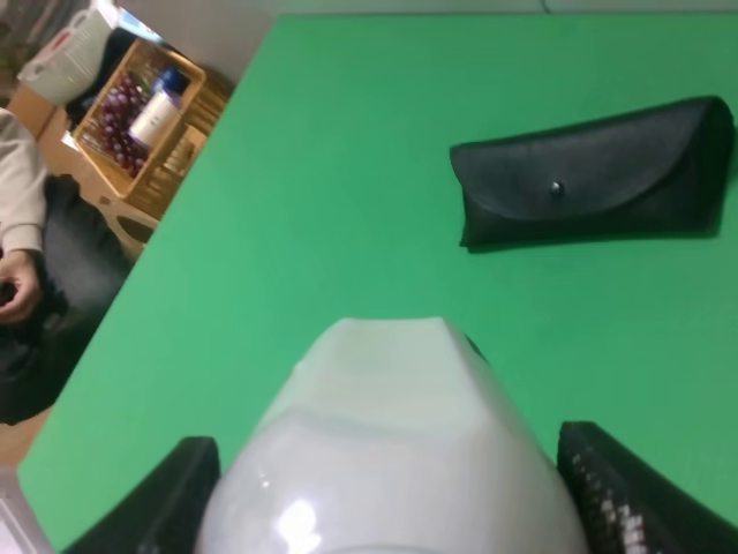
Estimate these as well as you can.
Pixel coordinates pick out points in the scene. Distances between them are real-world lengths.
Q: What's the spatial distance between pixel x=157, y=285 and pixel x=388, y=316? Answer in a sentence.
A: Measured point to point, pixel x=157, y=285 and pixel x=388, y=316 are 14.2 inches apart.
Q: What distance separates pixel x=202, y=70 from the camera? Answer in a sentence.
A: Pixel x=202, y=70 lies at roughly 57.4 inches from the camera.
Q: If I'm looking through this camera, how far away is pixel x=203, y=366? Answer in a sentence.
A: The photo places pixel x=203, y=366 at a depth of 26.7 inches.
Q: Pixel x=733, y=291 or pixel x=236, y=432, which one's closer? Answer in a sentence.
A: Between pixel x=236, y=432 and pixel x=733, y=291, the one closer to the camera is pixel x=733, y=291.
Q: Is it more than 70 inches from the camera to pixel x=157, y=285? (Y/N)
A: N
